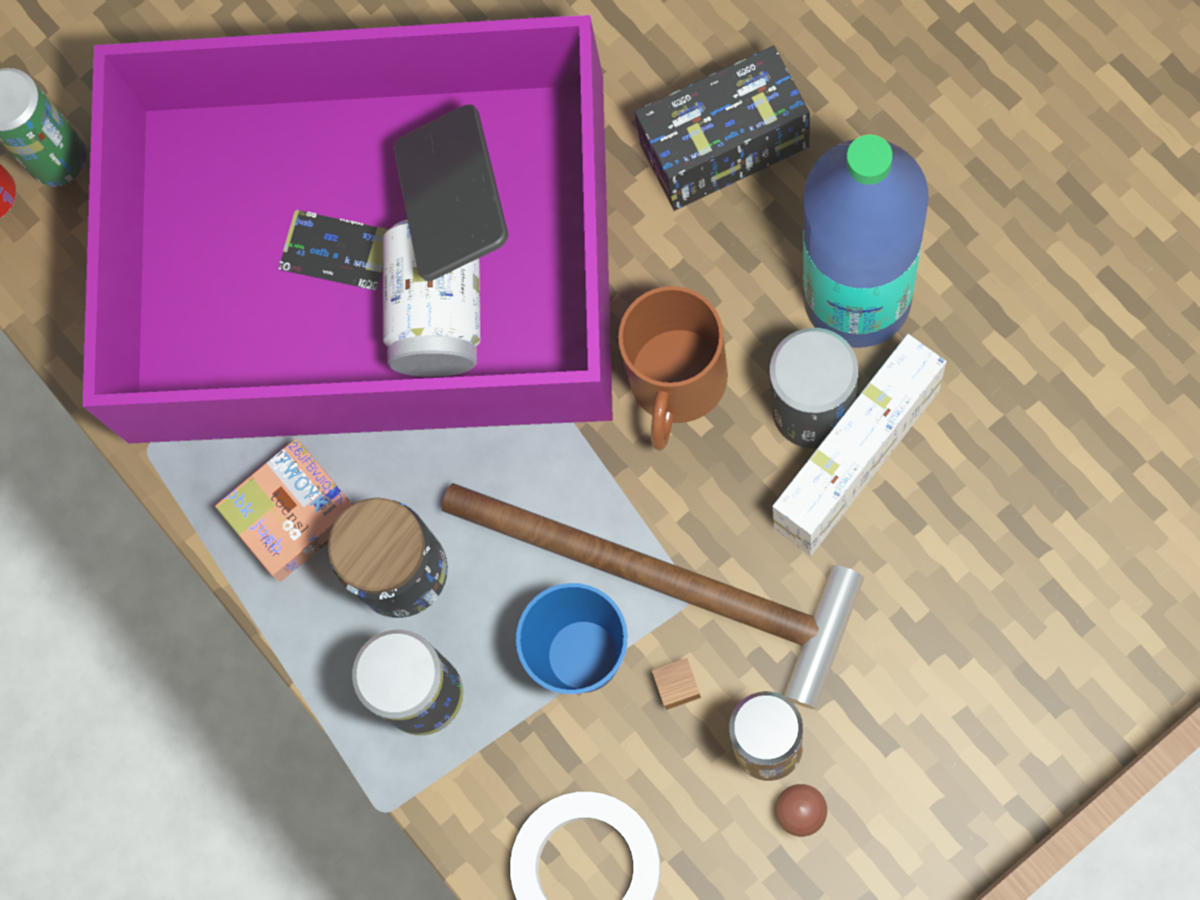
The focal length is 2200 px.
pixel [474, 283] or pixel [239, 640] nearer to camera
Pixel [474, 283]
What's the length of the vector from the box seen at [724, 127] to the can seen at [38, 131]?
0.6 m
Estimate depth: the can seen at [38, 131].
1.8 m
From the camera, how far is the box seen at [724, 127]?
1.8 m
What's the straight distance from pixel [370, 81] over to pixel [745, 387]?
0.4 m
distance pixel [544, 410] and pixel [375, 620]
0.2 m
